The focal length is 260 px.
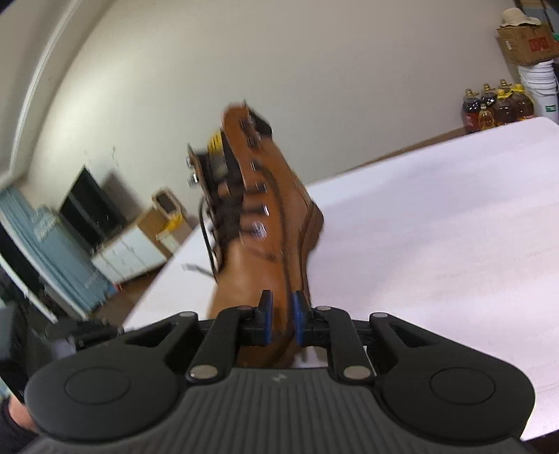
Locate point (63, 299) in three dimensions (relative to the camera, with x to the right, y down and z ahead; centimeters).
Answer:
(-358.0, 109.6, 315.4)

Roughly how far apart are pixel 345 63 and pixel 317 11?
0.386 metres

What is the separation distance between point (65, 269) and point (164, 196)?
2.489 meters

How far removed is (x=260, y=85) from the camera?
1542 mm

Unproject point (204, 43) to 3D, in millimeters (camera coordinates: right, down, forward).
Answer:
(-508, -1286, 1390)

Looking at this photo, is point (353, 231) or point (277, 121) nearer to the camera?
point (353, 231)

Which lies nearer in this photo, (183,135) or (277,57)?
(277,57)

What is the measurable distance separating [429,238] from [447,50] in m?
1.672

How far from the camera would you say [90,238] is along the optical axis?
2.986m

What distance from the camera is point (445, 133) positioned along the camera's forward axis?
55.87 inches

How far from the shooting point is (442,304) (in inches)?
6.54

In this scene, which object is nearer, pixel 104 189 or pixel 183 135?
pixel 183 135

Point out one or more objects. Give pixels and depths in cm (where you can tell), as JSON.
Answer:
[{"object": "boot", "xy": [265, 265]}, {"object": "low white cabinet", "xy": [129, 252], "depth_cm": 263.6}]

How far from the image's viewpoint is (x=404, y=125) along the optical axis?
1.484 meters

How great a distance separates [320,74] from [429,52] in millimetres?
727

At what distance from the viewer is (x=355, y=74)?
136.3 centimetres

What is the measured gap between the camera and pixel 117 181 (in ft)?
7.836

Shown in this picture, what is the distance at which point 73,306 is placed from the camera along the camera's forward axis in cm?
320.5
